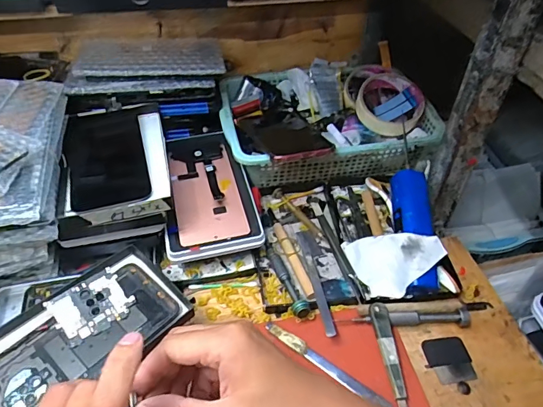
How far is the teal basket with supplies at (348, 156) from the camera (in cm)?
58.1
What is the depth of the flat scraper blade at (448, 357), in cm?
39.8
